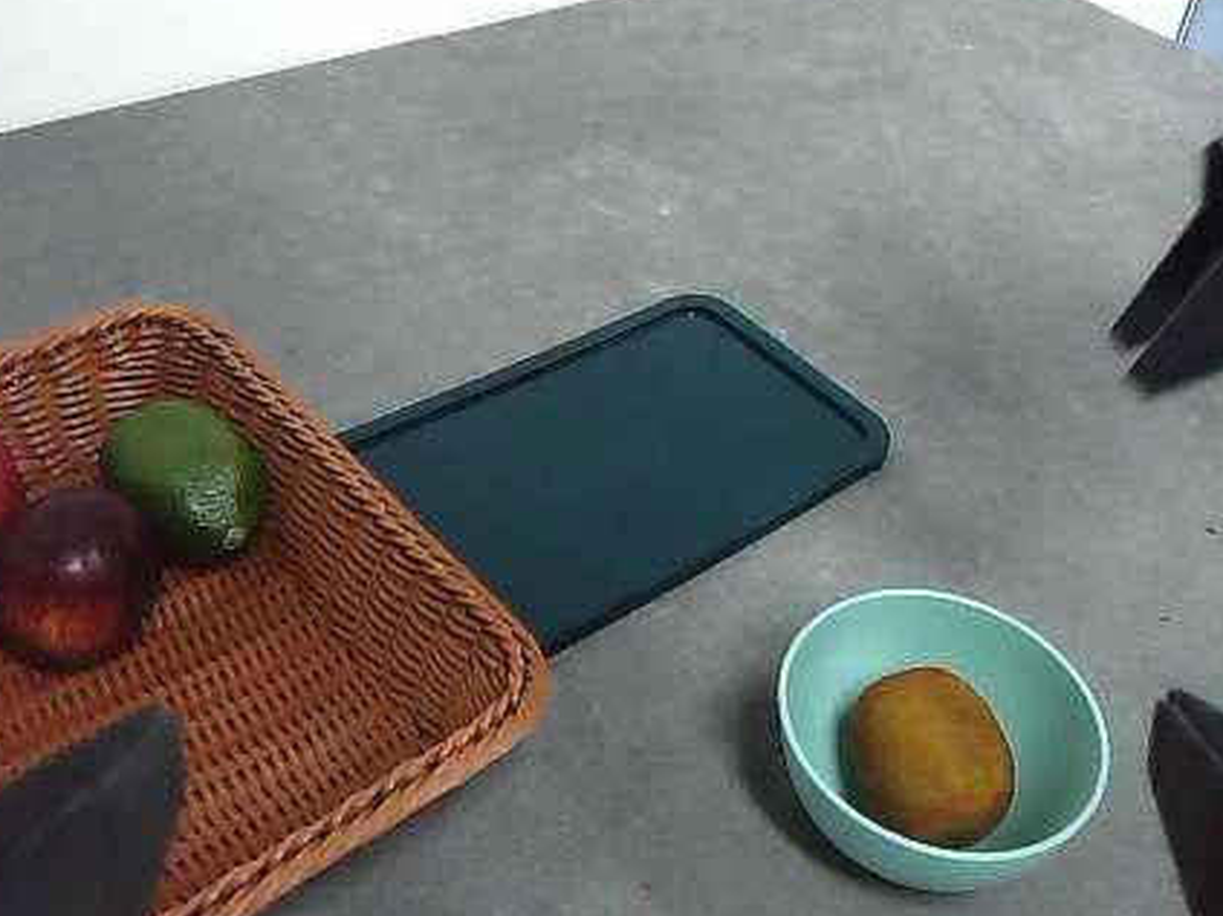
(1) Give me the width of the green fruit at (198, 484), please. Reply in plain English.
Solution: The green fruit at (198, 484) is roughly 0.049 m across.
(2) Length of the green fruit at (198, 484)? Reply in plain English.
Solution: The longest visible dimension of the green fruit at (198, 484) is 0.074 m.
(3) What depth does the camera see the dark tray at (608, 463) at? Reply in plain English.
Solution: Measured from the camera, the dark tray at (608, 463) is 0.639 m away.
